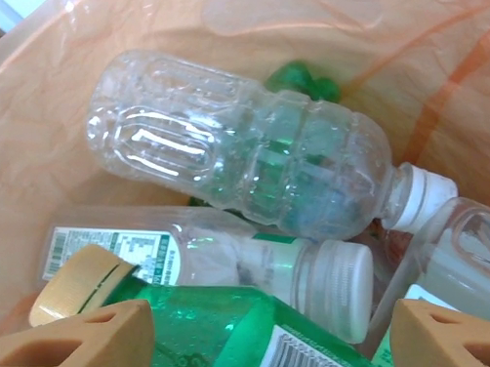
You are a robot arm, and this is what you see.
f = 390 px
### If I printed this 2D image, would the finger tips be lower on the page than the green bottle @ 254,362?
no

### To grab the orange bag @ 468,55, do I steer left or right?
right

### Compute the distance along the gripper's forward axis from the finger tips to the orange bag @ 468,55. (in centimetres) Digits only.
9.9

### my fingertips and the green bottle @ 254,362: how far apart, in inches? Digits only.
0.9

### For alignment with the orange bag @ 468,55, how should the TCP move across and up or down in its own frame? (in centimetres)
8.1 right, then 4.7 up

